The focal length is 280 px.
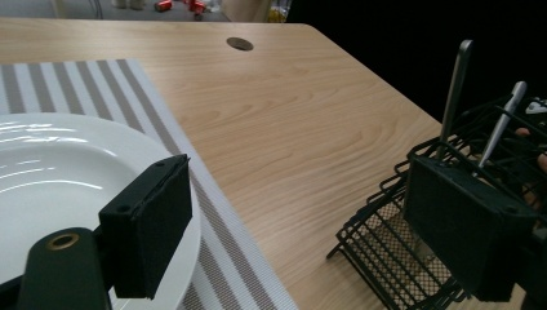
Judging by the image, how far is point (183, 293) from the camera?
0.165 meters

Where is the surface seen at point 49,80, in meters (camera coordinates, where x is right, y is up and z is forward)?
(-0.246, 0.082, 0.305)

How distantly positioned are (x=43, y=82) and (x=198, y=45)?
22.1cm

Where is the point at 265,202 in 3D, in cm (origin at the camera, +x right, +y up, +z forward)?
(-0.8, -4.6, 27.3)

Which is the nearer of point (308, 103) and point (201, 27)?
point (308, 103)

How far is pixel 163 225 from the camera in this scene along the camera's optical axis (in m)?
0.077

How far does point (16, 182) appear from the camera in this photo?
0.204 metres

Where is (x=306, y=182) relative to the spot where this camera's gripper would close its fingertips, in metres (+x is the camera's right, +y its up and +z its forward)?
(0.026, -0.023, 0.194)

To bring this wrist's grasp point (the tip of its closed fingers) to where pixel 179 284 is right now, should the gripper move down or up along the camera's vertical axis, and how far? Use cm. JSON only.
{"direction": "down", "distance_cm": 7.1}

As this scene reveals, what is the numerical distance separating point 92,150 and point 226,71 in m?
0.246

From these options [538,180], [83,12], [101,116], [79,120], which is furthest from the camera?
[83,12]

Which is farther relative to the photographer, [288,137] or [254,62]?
[254,62]

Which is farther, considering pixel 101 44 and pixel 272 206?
pixel 101 44

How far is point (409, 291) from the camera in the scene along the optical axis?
247 mm

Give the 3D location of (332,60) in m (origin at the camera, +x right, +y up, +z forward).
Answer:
(0.119, 0.192, 0.565)

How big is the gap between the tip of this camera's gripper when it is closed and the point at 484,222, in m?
0.063

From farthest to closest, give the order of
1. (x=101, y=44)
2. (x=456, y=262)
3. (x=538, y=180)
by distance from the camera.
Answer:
(x=101, y=44) → (x=538, y=180) → (x=456, y=262)

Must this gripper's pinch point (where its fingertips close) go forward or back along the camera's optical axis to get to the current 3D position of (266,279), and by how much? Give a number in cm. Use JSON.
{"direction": "forward", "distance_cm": 10.7}

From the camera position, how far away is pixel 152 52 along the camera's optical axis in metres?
0.403

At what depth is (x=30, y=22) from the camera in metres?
0.370

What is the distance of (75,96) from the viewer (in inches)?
11.79

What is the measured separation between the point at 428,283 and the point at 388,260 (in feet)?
0.138

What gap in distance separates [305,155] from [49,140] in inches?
9.62

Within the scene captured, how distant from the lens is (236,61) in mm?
452

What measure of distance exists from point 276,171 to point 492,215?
24.6cm

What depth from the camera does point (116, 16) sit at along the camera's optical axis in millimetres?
1807

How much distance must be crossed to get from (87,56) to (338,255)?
0.381m
